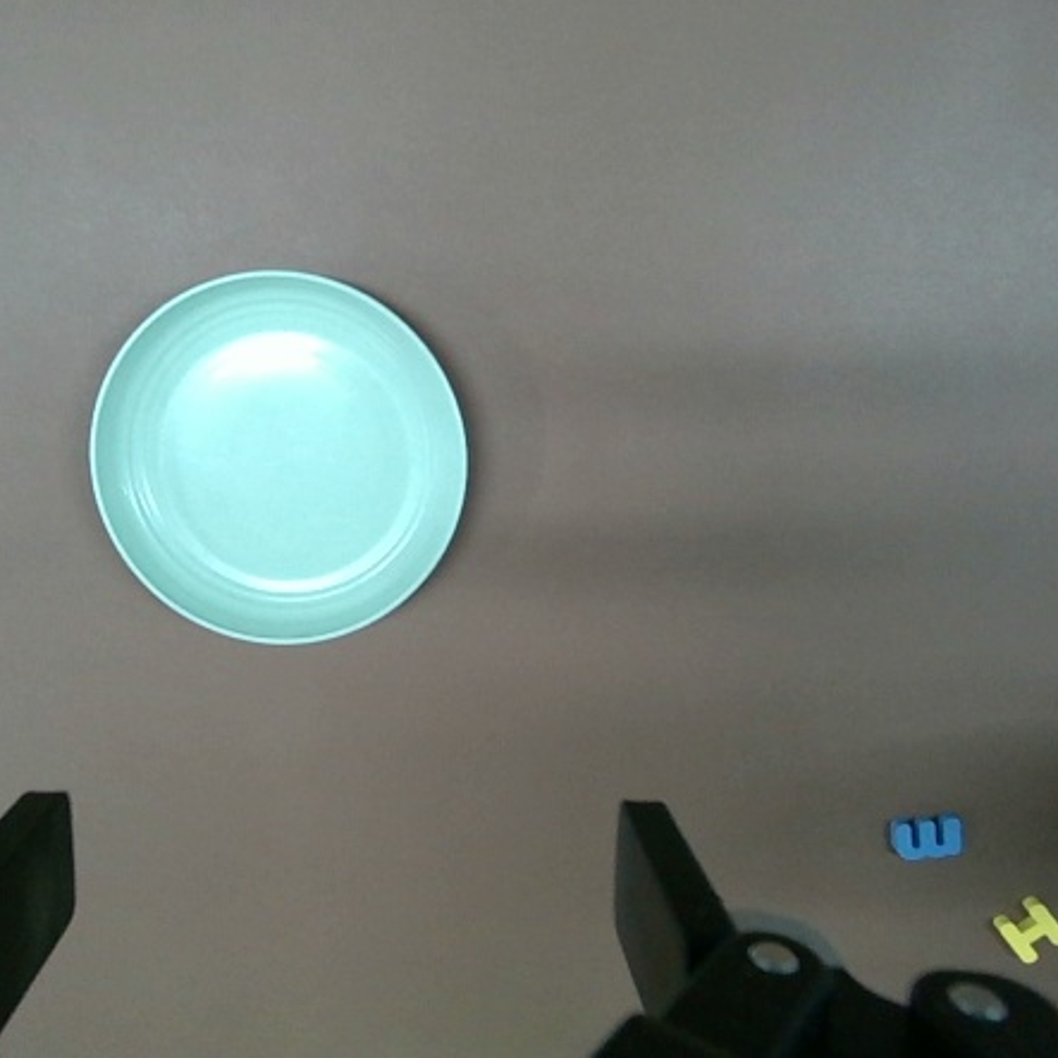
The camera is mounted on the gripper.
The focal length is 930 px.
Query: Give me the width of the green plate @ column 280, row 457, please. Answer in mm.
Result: 200 mm
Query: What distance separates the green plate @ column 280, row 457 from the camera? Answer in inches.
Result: 20.0 in
